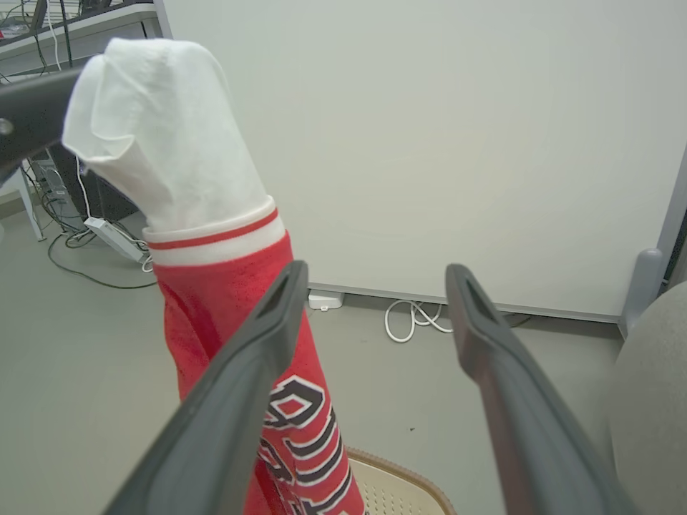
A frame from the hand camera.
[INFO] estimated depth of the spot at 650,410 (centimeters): 32.7
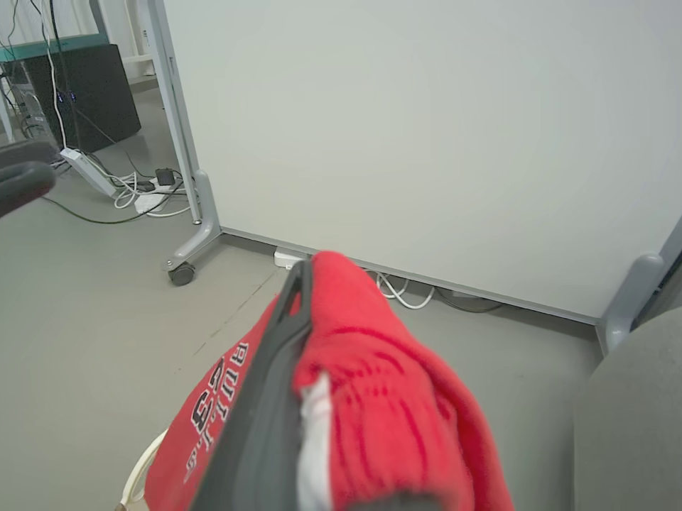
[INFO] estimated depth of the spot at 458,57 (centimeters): 53.8
